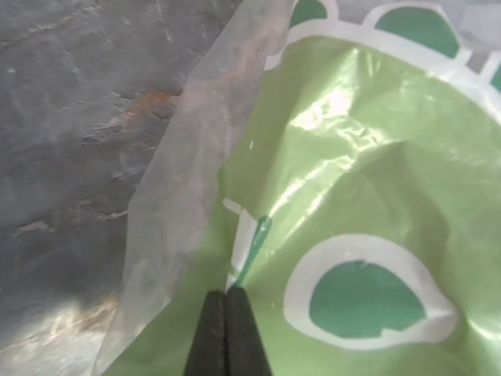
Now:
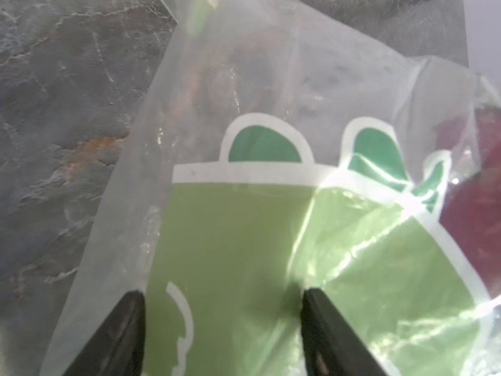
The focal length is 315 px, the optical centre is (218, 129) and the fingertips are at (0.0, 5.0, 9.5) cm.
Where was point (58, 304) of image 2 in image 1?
[110, 240]
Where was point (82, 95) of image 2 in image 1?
[142, 50]
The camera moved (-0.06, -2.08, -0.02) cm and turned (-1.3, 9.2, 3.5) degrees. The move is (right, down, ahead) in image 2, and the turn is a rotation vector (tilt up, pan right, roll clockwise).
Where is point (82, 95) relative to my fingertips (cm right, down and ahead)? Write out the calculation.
In image 1: (142, 50)
Lens distortion: small
With the camera's turn undone = (142, 50) rotated by (1.3, -9.2, -3.5) degrees = (80, 44)
Shift in y = 44 - 95 = -51 px
Pixels from centre = 44 - 129 = -85 px
Depth = (focal length · move down - pixels from centre · move ahead) / shift = (315 · (-2.08) - (-85) · (-0.02)) / (-51) = (-655.2 - 1.7) / (-51) = -656.9 / (-51) = 12.9 cm
Right of the camera = (x - centre x) · depth / focal length = (82 - 218) · 12.9 / 315 = -5.6 cm
Down from the camera = (y - centre y) · depth / focal length = (95 - 129) · 12.9 / 315 = -1.4 cm
Offset = (right, down, depth) - fingertips = (-5.6, -1.4, 12.9) - (0.0, 5.0, 9.5) = (-5.6, -6.4, 3.4) cm
Would closing now pinch that exact spot? no
